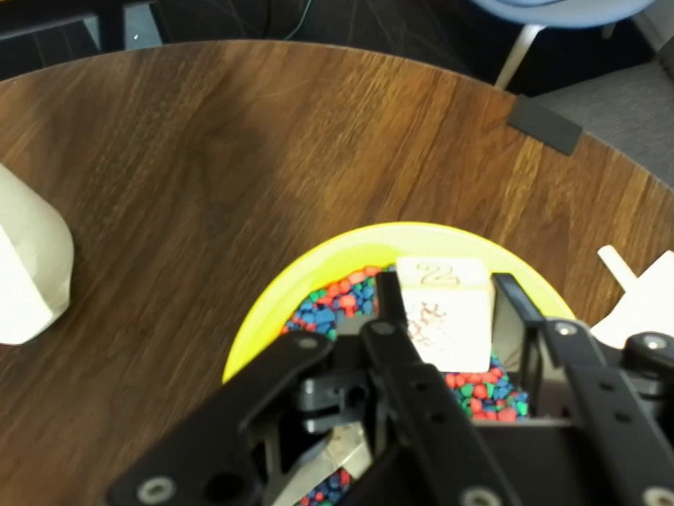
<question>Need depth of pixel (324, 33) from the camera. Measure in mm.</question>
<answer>1508 millimetres</answer>
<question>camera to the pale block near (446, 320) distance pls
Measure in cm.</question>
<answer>16.2 centimetres</answer>
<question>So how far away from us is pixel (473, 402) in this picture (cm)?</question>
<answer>24.8 centimetres</answer>
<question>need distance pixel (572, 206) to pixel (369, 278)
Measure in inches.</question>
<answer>6.4 inches</answer>
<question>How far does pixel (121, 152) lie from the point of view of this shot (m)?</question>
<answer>0.322 metres</answer>
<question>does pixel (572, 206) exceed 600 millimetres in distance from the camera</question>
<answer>No</answer>
